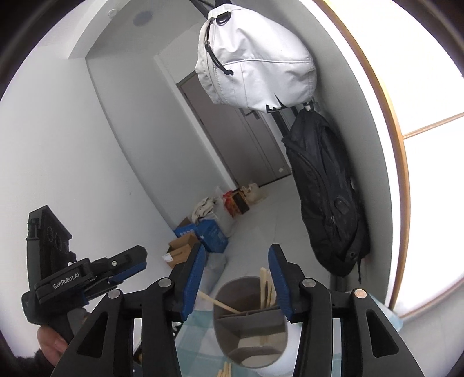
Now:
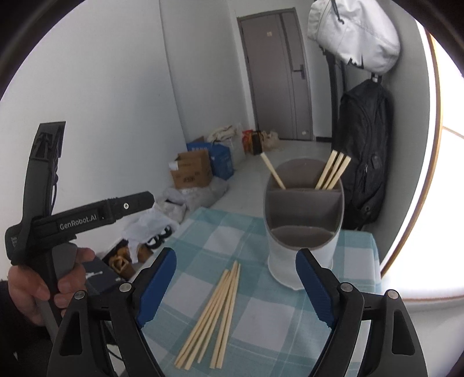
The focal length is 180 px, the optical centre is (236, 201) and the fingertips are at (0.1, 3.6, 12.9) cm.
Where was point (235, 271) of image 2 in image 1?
[227, 369]
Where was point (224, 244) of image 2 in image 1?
[215, 346]
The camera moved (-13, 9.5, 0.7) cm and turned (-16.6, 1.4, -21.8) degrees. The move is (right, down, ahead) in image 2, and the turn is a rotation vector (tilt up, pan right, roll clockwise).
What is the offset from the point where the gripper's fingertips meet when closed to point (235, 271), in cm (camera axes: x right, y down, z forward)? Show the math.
Match in image 1: (227, 369)
Lens distortion: too large to triangulate
Estimated depth ≈ 30.5 cm
Right of the camera ≈ -0.3 cm
Down from the camera ≈ 12.4 cm
From the fingertips = (right, down, depth) - fingertips = (-0.3, 12.4, 30.5) - (0.1, 3.6, 12.9) = (-0.4, 8.8, 17.6) cm
Between the fingers? no
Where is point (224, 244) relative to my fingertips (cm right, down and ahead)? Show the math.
Match in image 1: (215, 346)
Lens distortion: too large to triangulate
Estimated depth ≈ 36.8 cm
Right of the camera ≈ -2.5 cm
Down from the camera ≈ 9.0 cm
From the fingertips = (right, down, depth) - fingertips = (-2.5, 9.0, 36.8) - (0.1, 3.6, 12.9) = (-2.6, 5.4, 23.9) cm
Between the fingers? no
